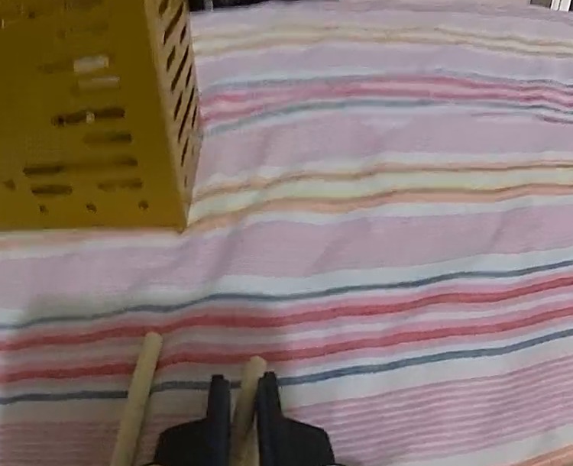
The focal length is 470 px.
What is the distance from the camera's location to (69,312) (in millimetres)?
159

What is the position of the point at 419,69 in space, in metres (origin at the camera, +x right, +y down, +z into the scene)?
(0.084, -0.102, 0.272)

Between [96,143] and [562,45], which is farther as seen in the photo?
[562,45]

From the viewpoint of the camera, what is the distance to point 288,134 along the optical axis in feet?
0.750

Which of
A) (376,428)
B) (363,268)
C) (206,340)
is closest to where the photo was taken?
(376,428)

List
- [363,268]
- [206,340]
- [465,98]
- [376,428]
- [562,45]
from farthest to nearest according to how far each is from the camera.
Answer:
1. [562,45]
2. [465,98]
3. [363,268]
4. [206,340]
5. [376,428]

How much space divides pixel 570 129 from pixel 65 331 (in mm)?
282

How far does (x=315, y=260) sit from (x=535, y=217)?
0.104m

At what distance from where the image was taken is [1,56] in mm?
133

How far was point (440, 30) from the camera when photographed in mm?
313

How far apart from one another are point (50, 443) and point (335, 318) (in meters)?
0.103

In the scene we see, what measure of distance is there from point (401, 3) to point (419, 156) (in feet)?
0.672

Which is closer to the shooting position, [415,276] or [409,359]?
[409,359]

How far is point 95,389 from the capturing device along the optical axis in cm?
13.7

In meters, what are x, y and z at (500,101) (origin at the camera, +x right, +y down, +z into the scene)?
(0.129, -0.080, 0.254)

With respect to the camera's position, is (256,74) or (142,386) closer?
(142,386)

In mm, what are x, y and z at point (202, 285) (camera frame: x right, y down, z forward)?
(-30, 19, 166)

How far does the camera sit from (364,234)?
0.182 m

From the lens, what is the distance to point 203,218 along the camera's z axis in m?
0.191

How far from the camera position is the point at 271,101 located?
0.247 meters

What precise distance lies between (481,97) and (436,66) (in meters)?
0.039

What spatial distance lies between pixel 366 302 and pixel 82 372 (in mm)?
100

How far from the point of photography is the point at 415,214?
0.623ft
